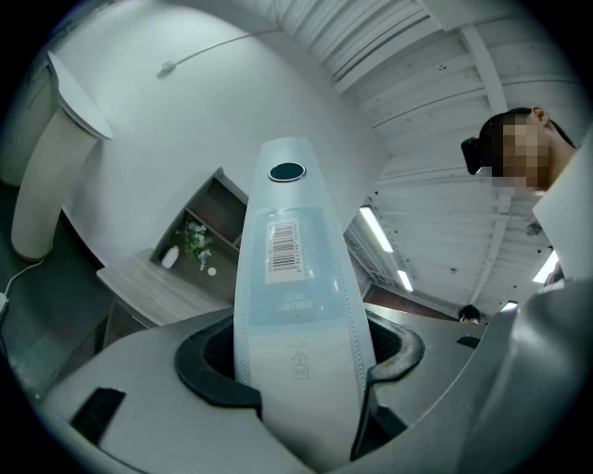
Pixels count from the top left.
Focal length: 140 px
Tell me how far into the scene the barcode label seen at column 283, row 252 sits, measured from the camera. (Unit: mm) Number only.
89

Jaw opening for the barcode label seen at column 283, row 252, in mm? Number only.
23

